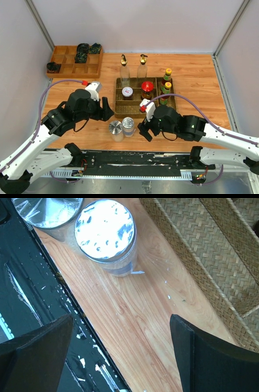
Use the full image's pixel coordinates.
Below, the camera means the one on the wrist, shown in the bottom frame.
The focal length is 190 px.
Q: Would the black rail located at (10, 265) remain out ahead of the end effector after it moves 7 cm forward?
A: yep
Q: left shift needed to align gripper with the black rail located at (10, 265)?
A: yep
